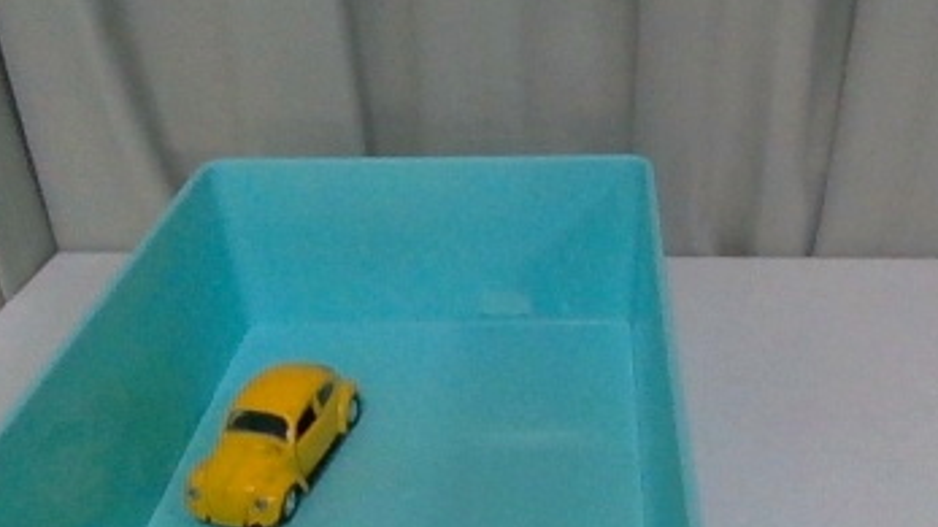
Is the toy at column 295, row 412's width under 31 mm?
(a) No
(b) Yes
(a)
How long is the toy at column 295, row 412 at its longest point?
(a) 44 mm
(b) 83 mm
(b)
